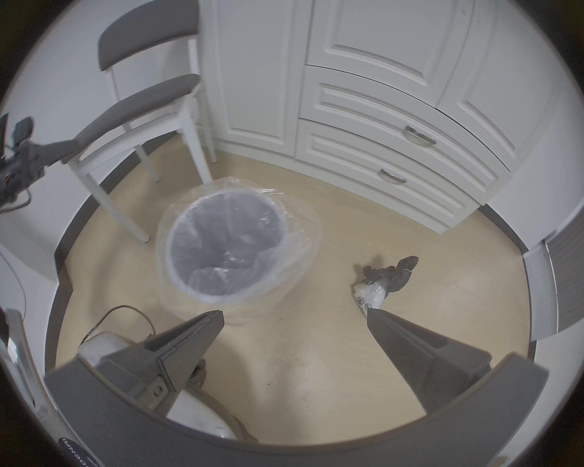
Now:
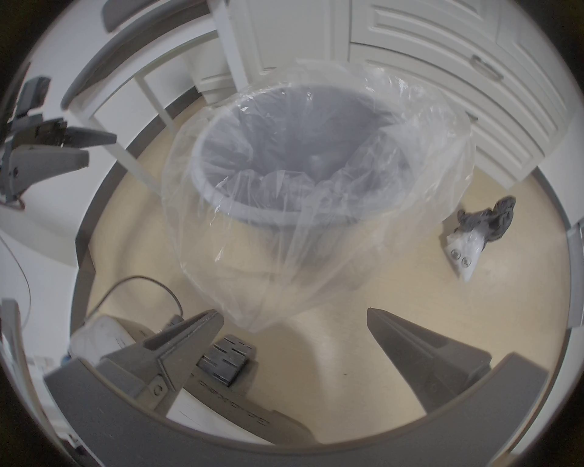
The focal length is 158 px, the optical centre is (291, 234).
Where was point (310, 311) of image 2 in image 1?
[243, 337]
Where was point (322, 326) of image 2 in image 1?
[252, 348]
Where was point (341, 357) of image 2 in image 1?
[265, 371]
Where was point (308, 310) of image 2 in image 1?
[242, 336]
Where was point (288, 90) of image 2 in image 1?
[225, 195]
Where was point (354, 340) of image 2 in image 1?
[274, 360]
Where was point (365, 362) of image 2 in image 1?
[283, 376]
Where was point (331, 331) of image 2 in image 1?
[257, 352]
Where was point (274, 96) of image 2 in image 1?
[216, 200]
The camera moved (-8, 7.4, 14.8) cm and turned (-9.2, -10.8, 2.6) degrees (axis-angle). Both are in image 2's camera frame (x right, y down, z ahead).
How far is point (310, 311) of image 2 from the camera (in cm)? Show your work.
Same point in image 1: (243, 337)
Lens distortion: too large to triangulate
Depth ≈ 28.7 cm
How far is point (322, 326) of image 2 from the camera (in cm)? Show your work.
Same point in image 1: (252, 348)
Lens distortion: too large to triangulate
Depth ≈ 27.4 cm
